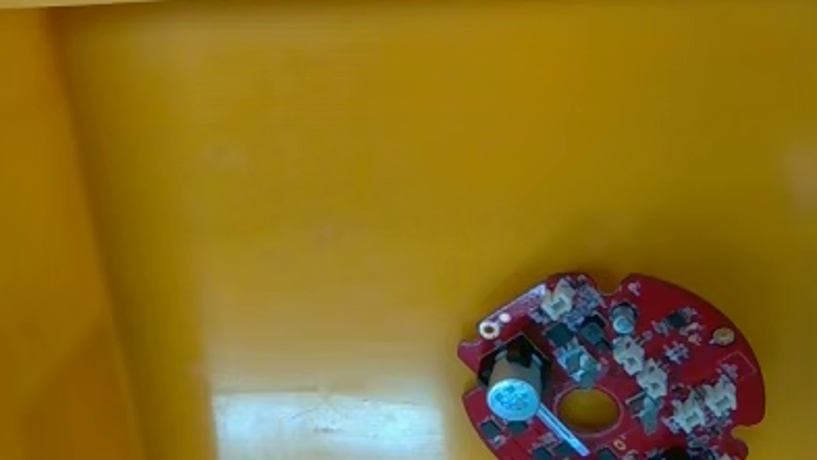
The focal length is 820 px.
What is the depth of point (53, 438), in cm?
22.8
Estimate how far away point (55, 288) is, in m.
0.234
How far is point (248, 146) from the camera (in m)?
0.243
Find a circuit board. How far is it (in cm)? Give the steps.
Location: (614, 392)
Opposite edges: (474, 427), (751, 351)
Span in pixels = sqrt((751 - 474)**2 + (427 - 351)**2) = 287 px
Physical span ~ 9.0 cm
Distance from the camera = focal length * physical span / span in pixels = 820 * 9.0 / 287 = 25.7 cm
